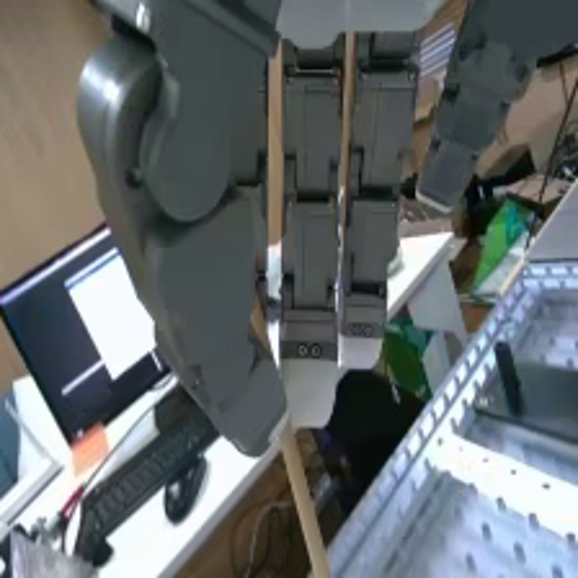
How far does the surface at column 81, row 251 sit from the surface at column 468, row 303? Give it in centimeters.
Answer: 191.1 cm
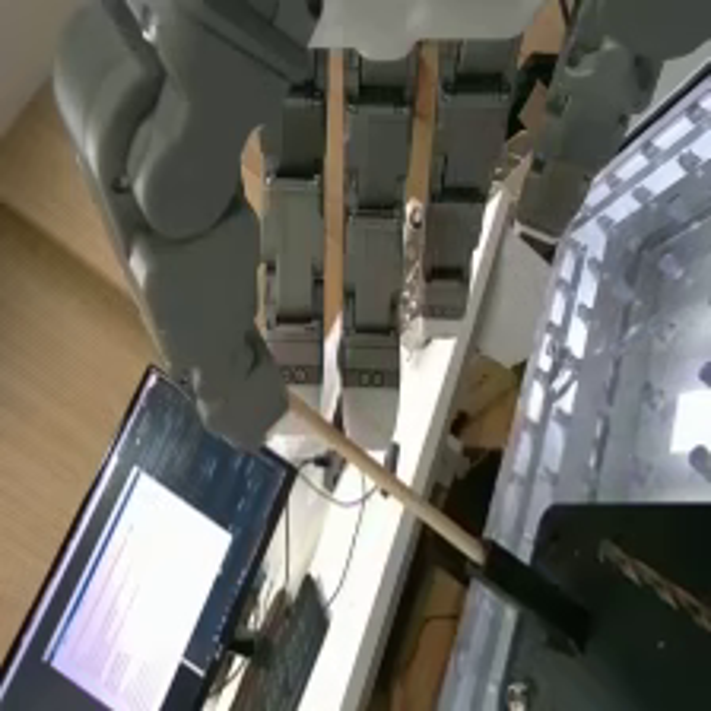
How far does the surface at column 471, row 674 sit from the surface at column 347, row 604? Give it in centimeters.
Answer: 37.6 cm
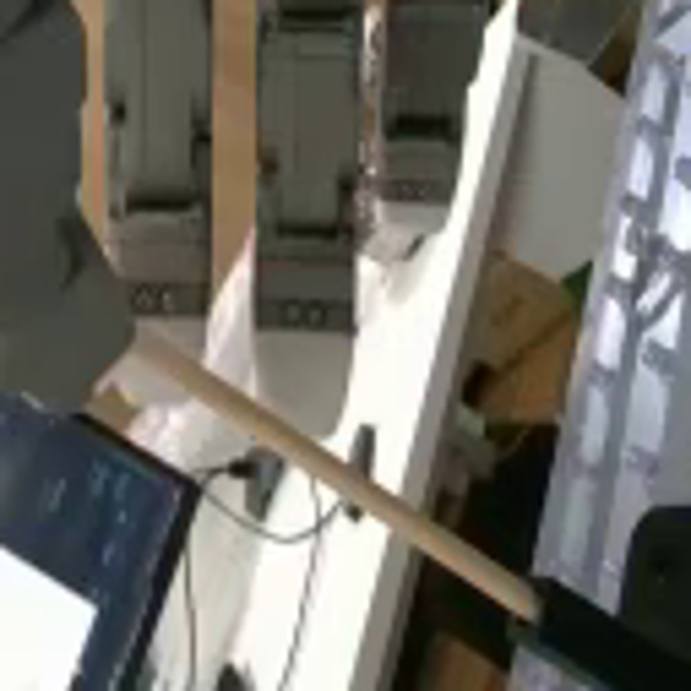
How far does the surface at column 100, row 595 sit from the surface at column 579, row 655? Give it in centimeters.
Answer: 73.2 cm
